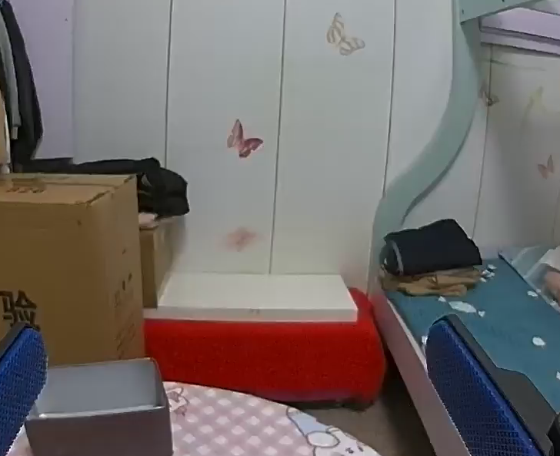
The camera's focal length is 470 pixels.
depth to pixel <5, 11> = 4.1 ft
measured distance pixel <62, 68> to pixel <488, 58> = 5.2 ft
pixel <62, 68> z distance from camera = 4.8 ft
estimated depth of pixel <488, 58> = 5.3 ft
